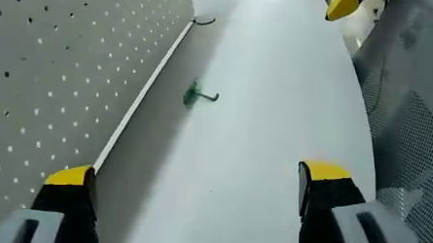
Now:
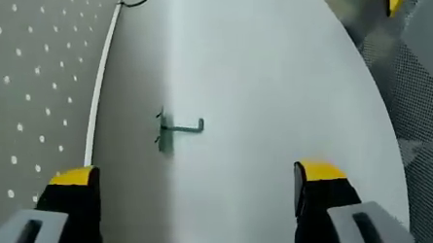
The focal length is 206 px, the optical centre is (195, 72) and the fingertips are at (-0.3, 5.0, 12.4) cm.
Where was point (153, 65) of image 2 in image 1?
[201, 61]
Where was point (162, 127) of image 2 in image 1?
[192, 90]
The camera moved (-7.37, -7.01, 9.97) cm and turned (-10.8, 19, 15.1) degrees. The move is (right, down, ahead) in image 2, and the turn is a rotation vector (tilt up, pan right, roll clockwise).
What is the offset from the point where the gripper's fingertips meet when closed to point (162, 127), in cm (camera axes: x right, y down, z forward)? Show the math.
Same point in image 1: (192, 90)
Lens distortion: small
Without the rotation = (192, 90) rotated by (10.8, -19, -15.1) degrees = (121, 61)
Disparity in y = 61 - 127 = -66 px
Pixels from centre = 61 - 72 = -11 px
Depth = (focal length * move down - pixels from centre * move ahead) / disparity = (206 * (-7.01) - (-11) * 9.97) / (-66) = (-1444.06 - (-109.67)) / (-66) = -1334.39 / (-66) = 20.2 cm
Right of the camera: about -3.3 cm
Down from the camera: about 5.6 cm
Offset = (right, down, depth) - fingertips = (-3.3, 5.6, 20.2) - (-0.3, 5.0, 12.4) = (-3.0, 0.6, 7.8) cm
Would the fingertips close on that exact spot? no
